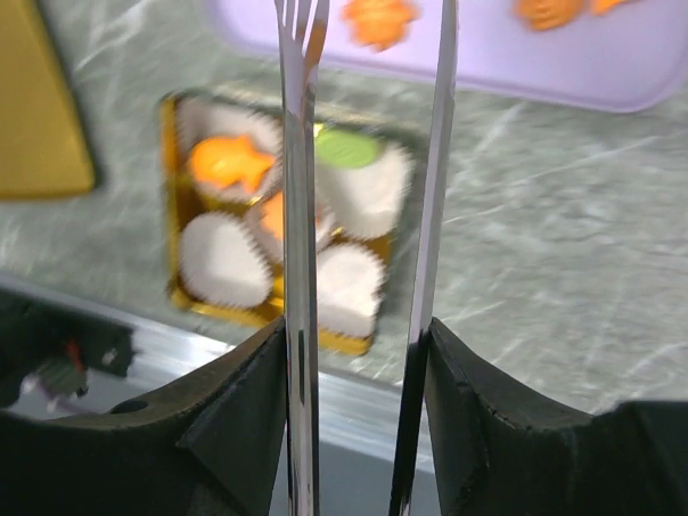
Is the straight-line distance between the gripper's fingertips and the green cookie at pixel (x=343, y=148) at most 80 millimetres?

No

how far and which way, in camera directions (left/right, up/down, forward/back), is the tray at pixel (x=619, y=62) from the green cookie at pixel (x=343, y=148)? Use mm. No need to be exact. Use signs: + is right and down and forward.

(+171, -46, -28)

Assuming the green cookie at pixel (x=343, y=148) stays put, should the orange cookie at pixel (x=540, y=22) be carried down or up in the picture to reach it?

down

